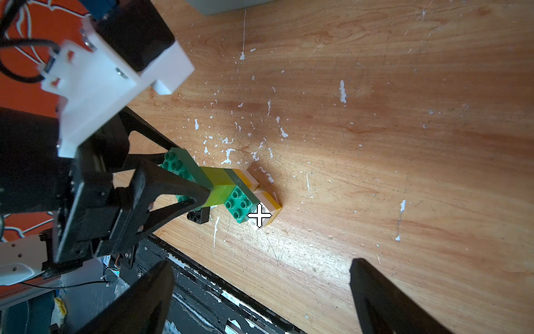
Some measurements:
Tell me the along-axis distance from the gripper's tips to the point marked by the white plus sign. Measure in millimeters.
about 121 millimeters
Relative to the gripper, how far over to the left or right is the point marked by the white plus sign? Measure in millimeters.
4 millimeters left
